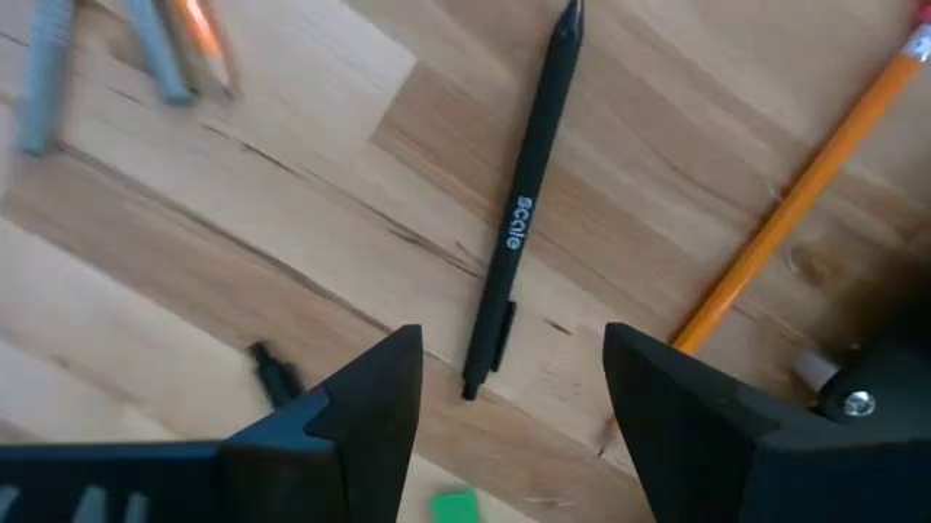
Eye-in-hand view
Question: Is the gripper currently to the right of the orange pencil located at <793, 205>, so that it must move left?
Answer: No

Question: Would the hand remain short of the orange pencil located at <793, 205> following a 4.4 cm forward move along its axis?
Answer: Yes

